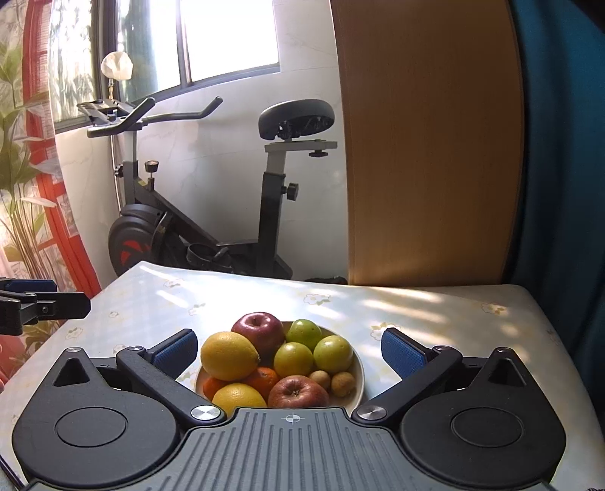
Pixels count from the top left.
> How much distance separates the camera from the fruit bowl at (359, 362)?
~30.6 cm.
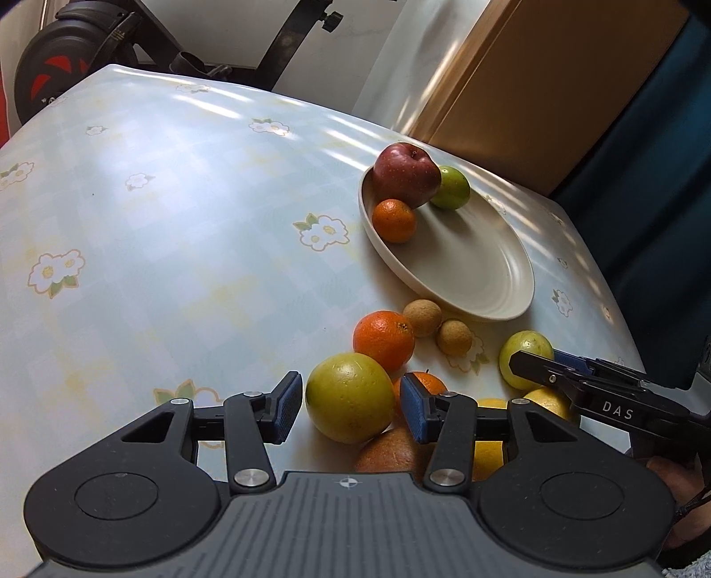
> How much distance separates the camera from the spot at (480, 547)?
~4.1 cm.
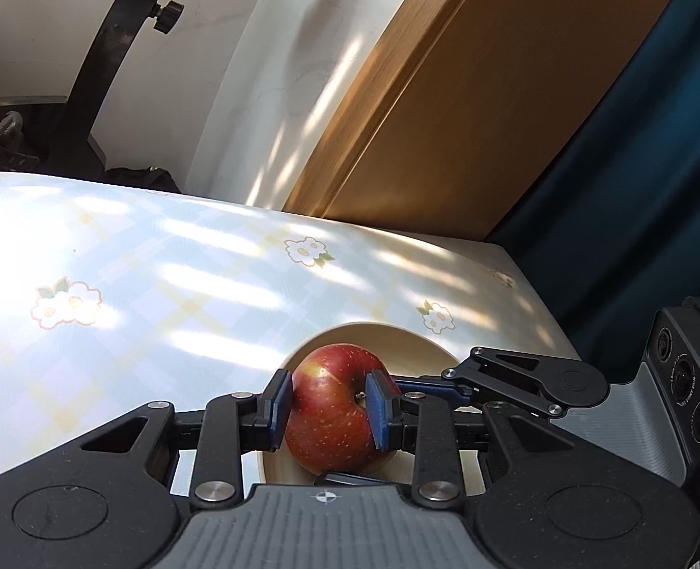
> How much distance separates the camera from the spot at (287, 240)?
~32.1 cm.
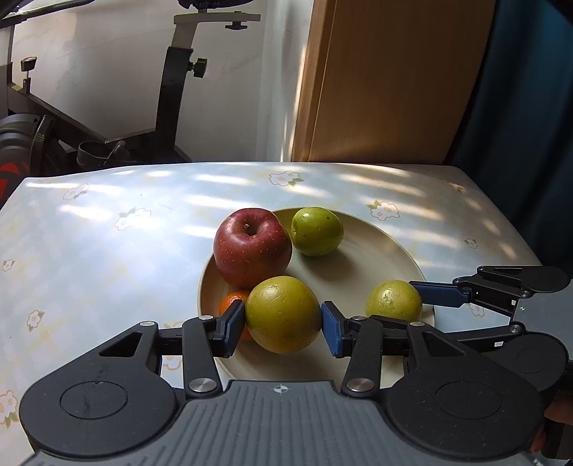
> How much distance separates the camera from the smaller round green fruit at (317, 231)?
~23.2 cm.
